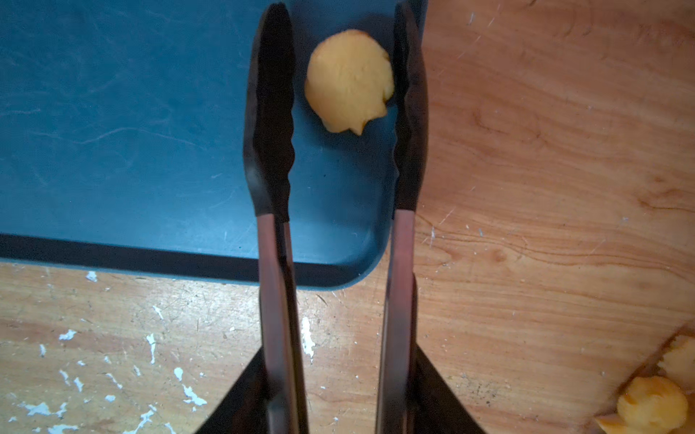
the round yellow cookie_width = 1.6 inches.
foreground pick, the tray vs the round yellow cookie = The round yellow cookie.
